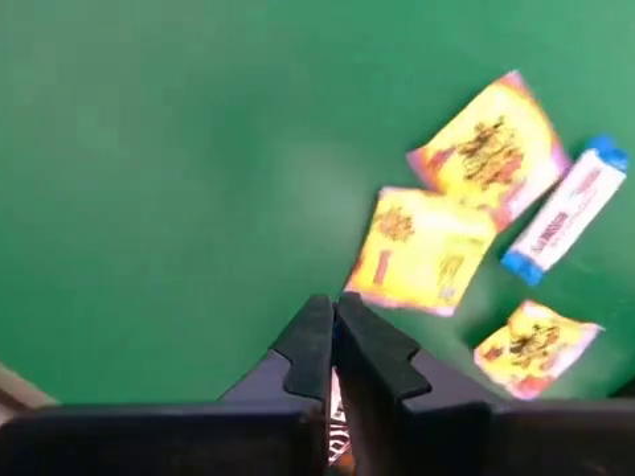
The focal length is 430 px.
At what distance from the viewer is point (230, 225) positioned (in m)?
0.253

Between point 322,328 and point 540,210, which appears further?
point 540,210

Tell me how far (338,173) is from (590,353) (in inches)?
9.34

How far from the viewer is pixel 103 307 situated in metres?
0.259

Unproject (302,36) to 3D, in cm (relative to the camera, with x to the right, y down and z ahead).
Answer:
(-0.8, -10.6, 22.5)

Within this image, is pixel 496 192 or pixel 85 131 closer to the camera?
pixel 85 131

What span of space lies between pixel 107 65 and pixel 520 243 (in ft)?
0.861

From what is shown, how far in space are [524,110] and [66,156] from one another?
25.8cm

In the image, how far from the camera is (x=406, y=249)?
266 millimetres

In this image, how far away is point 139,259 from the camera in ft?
0.827

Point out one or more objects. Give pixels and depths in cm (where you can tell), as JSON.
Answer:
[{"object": "packet", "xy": [336, 405]}, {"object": "white-blue bar", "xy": [564, 210], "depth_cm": 27.3}]

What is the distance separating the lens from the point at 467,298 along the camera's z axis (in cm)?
29.2

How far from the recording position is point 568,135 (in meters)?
0.264

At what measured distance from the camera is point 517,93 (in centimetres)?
24.6

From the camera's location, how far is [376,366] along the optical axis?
2.67 inches

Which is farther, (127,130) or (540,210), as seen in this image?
(540,210)

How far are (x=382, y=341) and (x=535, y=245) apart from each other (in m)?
0.239

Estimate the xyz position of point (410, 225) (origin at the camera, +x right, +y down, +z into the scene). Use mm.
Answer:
(56, -8, 261)
